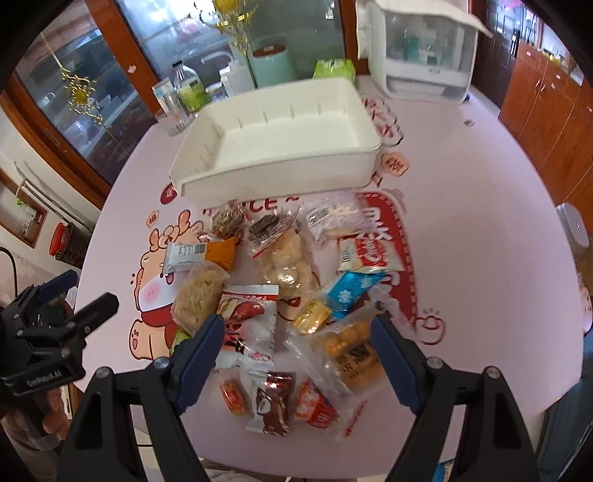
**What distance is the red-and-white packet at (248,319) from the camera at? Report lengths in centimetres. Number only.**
22.4

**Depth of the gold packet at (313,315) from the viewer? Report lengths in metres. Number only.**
0.248

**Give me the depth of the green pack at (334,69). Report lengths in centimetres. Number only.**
40.4

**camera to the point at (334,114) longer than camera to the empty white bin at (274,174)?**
yes

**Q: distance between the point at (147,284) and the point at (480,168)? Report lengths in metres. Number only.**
0.656

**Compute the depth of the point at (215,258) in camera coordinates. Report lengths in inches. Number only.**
11.8

